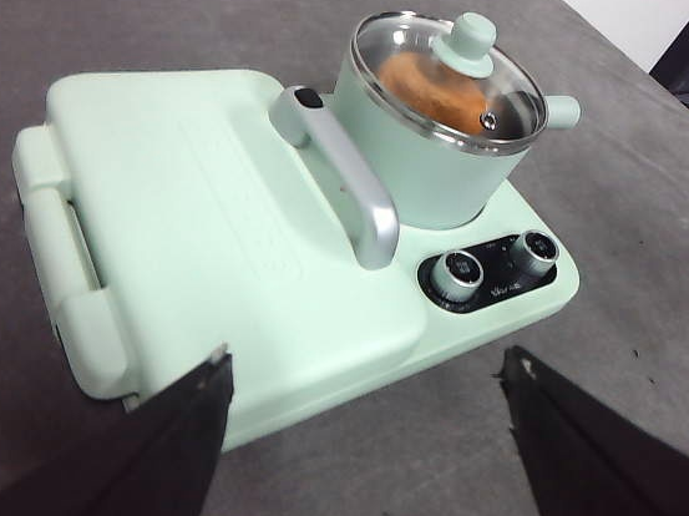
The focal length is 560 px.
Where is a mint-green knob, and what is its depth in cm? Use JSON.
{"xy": [464, 50], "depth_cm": 40.2}
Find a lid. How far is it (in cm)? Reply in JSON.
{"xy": [436, 71], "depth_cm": 41.4}
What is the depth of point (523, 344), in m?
0.467
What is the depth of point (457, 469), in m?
0.375
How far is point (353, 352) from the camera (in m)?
0.303
